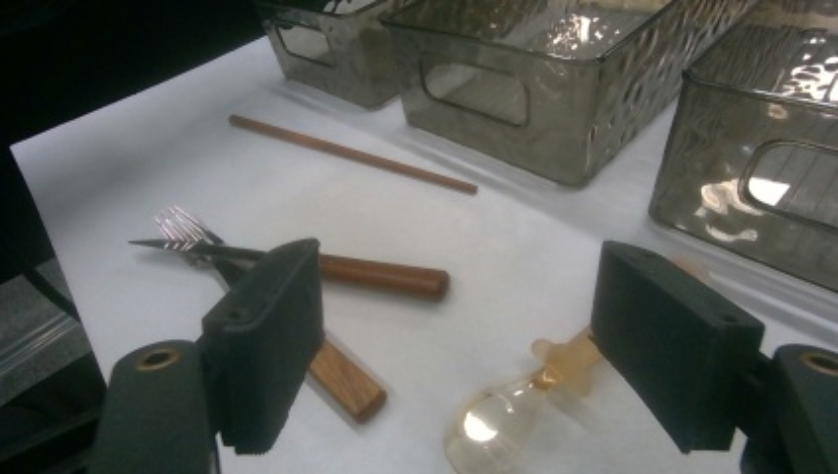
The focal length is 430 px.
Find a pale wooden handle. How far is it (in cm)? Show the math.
Pixel: (350, 386)
Endpoints: (332, 394), (359, 368)
Apparent span = sqrt((359 - 332)^2 + (394 - 368)^2) = 37 px
Real span ≈ 1.5 cm
Depth = focal length * real span / apparent span = 430 * 1.5 / 37 = 17.4 cm
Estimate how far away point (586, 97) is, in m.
0.20
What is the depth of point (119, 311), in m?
0.24
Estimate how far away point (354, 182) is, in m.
0.29
